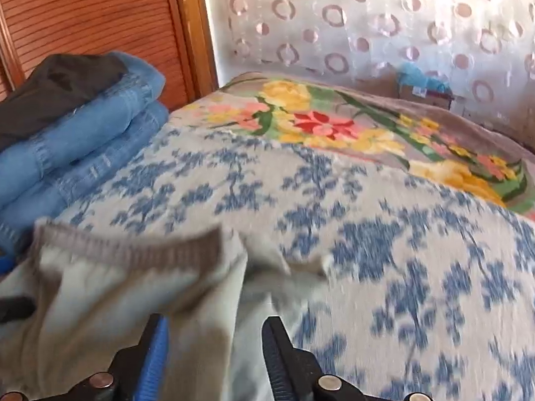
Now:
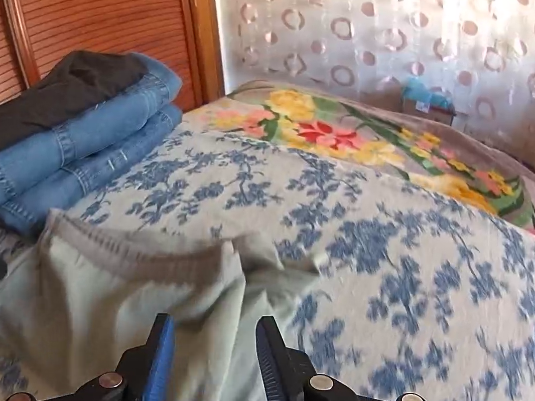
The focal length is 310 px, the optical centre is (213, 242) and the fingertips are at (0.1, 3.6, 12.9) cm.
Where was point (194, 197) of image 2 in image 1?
[182, 202]
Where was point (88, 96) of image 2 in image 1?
[64, 102]
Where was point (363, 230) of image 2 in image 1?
[365, 232]
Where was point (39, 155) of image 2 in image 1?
[16, 168]
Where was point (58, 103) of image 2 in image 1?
[35, 111]
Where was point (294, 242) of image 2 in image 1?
[290, 249]
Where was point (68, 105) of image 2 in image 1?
[44, 113]
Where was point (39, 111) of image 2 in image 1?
[15, 121]
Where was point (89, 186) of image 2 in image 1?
[72, 196]
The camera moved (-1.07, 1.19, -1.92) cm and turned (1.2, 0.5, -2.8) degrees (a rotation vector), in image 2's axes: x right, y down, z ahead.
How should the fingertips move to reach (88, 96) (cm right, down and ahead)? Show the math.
Same point in image 1: (64, 102)
Lens distortion: too large to triangulate
Depth ≈ 27.0 cm
Right of the camera ≈ -12.7 cm
Down from the camera ≈ -14.8 cm
Offset = (right, down, depth) - fingertips = (-12.7, -14.8, 27.0) - (0.1, 3.6, 12.9) = (-12.8, -18.4, 14.1) cm
Would closing now pinch that exact spot? no
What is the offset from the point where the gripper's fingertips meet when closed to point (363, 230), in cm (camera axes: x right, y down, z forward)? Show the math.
Same point in image 1: (365, 232)
Lens distortion: large, but it has little effect on this depth
Without the rotation = (365, 232) rotated by (-1.2, -0.5, 2.8) degrees = (362, 246)
Shift in y = 246 - 230 = 16 px
Pixels from centre = 246 - 242 = 4 px
Depth = (focal length * move down - pixels from centre * move ahead) / shift = (310 * 1.19 - 4 * (-1.92)) / 16 = (368.9 - (-7.68)) / 16 = 376.58 / 16 = 23.5 cm
Right of the camera ≈ 12.3 cm
Down from the camera ≈ -1.0 cm
Offset = (right, down, depth) - fingertips = (12.3, -1.0, 23.5) - (0.1, 3.6, 12.9) = (12.2, -4.6, 10.6) cm
Would closing now pinch that exact spot? no
